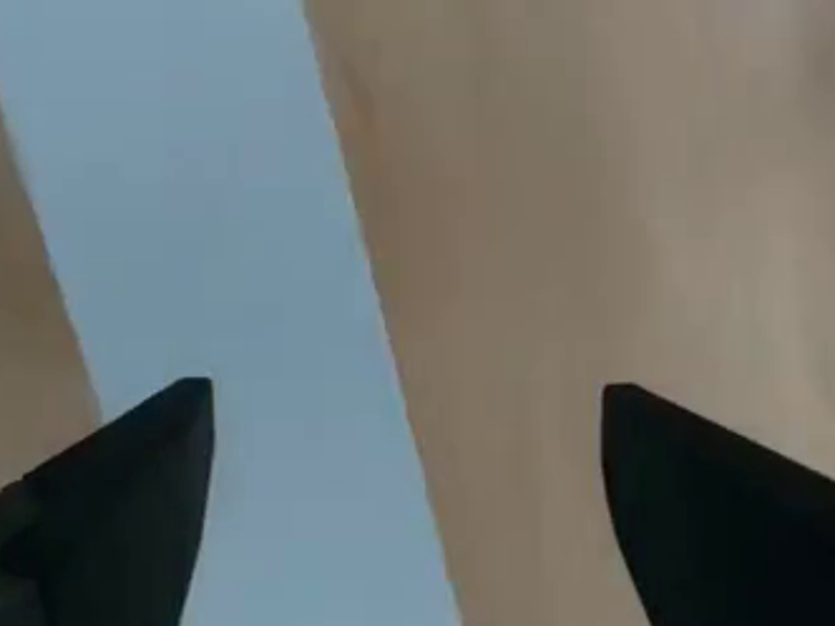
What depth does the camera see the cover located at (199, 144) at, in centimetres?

12.0

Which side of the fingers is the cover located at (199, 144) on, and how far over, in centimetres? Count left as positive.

+3.0

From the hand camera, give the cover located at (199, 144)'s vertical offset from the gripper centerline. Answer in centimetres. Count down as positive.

-3.1

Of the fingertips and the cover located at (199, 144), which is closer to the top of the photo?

the cover located at (199, 144)

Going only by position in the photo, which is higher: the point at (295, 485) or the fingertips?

the fingertips

